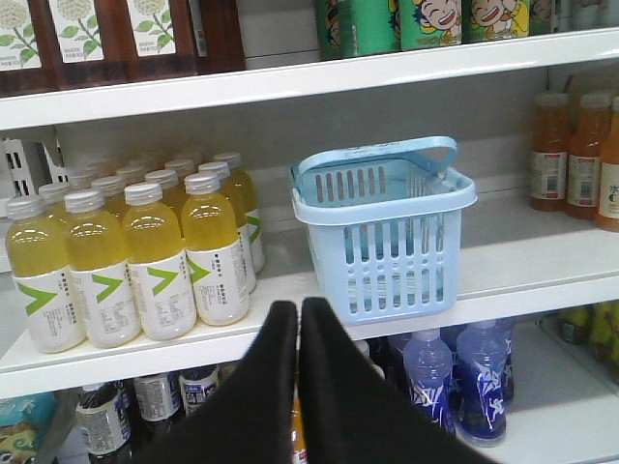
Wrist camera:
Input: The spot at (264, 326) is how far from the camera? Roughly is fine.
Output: around 10 cm
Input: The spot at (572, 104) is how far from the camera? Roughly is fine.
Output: around 79 cm
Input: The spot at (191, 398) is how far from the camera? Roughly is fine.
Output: around 71 cm
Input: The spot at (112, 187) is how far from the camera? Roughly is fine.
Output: around 59 cm
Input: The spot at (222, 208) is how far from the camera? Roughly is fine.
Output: around 56 cm
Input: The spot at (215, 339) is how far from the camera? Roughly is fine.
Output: around 56 cm
